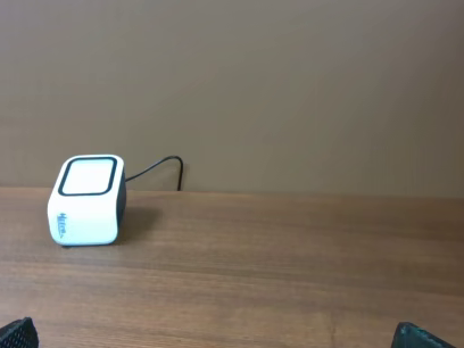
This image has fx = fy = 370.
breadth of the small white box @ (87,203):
0.096 metres
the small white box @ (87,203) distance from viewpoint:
0.472 metres
